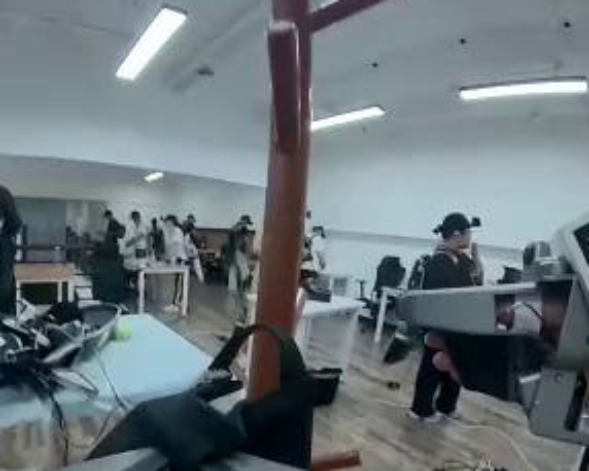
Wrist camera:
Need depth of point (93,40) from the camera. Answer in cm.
Around 289.3 centimetres.
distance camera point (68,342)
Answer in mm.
Around 705 millimetres.
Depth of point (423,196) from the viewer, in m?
Around 4.941 metres.
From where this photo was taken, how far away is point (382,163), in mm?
Around 5327 millimetres.
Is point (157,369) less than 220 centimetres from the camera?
Yes.
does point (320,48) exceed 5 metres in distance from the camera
No.
